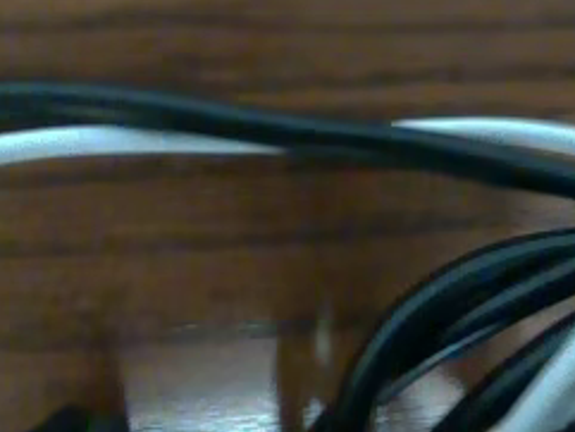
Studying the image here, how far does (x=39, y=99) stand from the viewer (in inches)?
3.47

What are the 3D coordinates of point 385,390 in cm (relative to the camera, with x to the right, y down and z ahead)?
(1.2, 2.2, 9.8)

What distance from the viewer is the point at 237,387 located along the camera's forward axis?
100 mm

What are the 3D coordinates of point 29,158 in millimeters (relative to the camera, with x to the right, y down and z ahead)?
(-29, -7, 90)

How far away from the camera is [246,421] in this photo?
0.333 ft

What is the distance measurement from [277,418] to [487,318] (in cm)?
3.0

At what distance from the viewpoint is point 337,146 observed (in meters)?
0.093

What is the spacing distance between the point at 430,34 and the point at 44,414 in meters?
0.066

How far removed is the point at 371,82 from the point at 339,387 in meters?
0.040

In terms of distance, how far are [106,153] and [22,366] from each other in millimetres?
28

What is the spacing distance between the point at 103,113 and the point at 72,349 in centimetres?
2.9

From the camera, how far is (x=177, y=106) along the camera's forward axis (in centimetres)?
9.0

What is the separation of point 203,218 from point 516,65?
4.3cm

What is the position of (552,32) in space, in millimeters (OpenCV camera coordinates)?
(33, -23, 94)

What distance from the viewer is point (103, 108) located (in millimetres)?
89

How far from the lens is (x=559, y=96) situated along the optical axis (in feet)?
0.316

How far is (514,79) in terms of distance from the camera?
0.312ft

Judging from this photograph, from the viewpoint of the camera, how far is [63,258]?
0.307 ft
